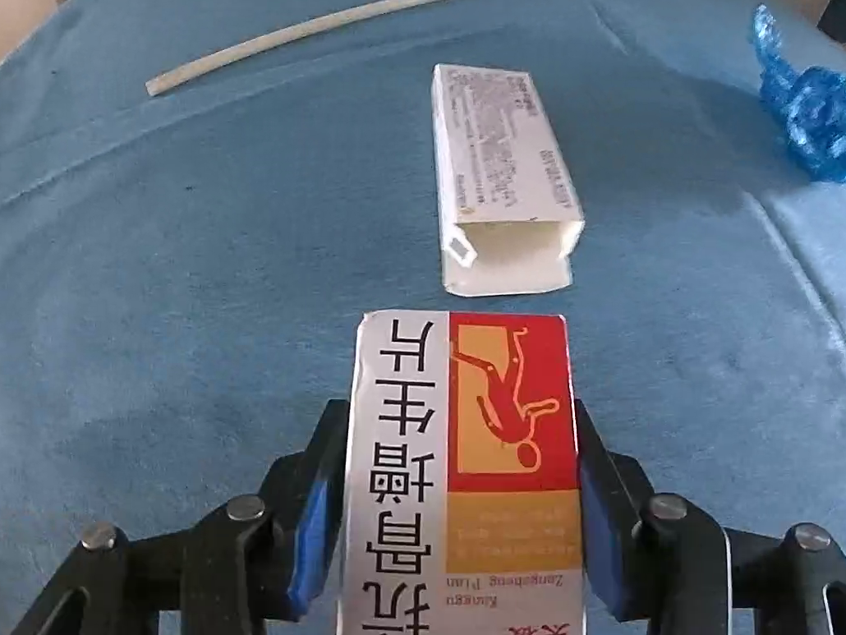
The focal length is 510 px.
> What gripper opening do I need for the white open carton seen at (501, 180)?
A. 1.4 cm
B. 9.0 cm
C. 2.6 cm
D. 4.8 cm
D. 4.8 cm
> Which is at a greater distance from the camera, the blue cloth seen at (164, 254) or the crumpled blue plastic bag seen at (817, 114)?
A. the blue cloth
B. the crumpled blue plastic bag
B. the crumpled blue plastic bag
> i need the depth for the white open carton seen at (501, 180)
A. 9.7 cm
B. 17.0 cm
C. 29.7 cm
B. 17.0 cm
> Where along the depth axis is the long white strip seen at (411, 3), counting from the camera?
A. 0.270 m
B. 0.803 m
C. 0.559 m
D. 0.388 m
A. 0.270 m
